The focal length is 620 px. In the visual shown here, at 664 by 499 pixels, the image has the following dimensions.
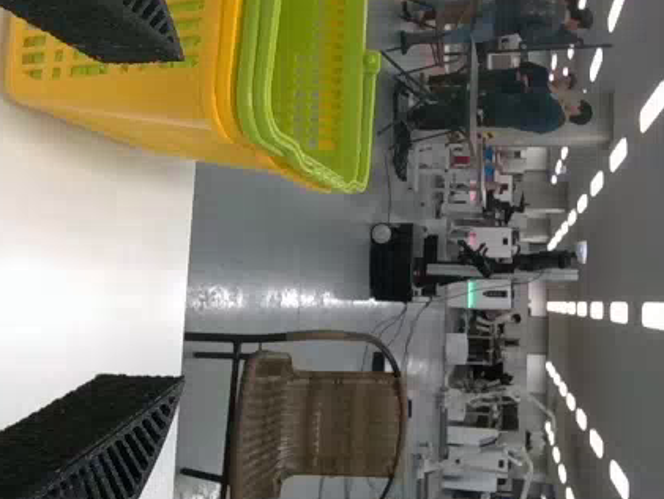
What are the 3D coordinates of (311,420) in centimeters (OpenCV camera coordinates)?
(-5.8, 52.6, 196.2)

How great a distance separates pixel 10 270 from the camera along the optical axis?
492mm

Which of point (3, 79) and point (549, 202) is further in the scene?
point (549, 202)

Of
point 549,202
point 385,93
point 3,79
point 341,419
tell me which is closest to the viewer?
point 3,79

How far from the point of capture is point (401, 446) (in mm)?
1952

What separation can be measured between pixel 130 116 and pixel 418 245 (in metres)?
4.599

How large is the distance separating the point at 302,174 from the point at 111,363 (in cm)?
28.2

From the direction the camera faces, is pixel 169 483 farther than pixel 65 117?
Yes

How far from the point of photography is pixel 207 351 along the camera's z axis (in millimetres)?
2294

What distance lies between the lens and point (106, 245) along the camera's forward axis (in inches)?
23.40

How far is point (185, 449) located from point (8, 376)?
1.788 meters

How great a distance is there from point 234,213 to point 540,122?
3.906m

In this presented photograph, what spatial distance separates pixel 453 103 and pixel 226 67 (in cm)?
543.0

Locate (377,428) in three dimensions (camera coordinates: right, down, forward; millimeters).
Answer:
(147, 559, 1970)

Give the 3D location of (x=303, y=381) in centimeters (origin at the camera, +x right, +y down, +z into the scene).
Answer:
(-8.2, 40.5, 196.2)

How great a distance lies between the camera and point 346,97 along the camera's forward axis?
0.609 metres

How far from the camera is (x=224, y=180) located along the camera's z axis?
2410 millimetres

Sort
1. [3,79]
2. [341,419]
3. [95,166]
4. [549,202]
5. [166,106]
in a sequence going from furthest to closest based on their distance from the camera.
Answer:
[549,202]
[341,419]
[95,166]
[3,79]
[166,106]

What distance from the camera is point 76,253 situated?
0.557m

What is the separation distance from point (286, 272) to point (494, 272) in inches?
83.62

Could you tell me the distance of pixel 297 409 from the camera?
1944mm

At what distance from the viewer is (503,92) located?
547.8cm

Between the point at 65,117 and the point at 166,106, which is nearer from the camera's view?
the point at 166,106
